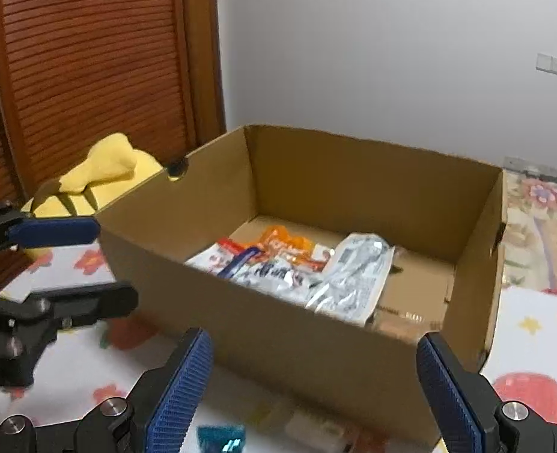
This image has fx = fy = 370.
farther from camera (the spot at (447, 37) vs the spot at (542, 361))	spot at (447, 37)
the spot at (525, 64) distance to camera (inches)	57.0
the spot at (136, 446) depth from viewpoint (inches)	2.6
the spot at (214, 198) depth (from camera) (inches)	16.5
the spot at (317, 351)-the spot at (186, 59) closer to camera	spot at (317, 351)
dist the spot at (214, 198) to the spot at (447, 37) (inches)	69.6
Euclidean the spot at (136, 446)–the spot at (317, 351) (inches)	5.9
